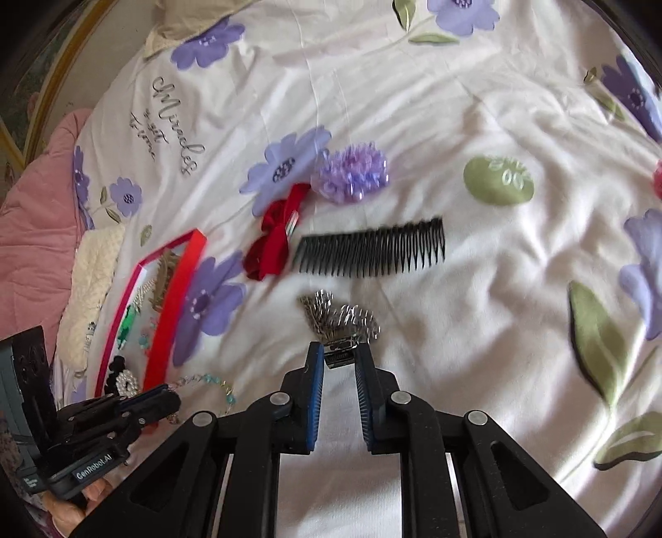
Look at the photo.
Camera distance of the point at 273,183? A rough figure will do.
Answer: About 35cm from the camera.
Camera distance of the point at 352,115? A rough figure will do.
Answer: About 32cm from the camera.
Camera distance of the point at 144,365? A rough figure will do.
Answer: About 27cm from the camera.
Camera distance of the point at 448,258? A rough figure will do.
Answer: About 17cm from the camera.
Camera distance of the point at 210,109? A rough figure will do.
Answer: About 37cm from the camera.
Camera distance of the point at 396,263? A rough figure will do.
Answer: About 19cm from the camera.
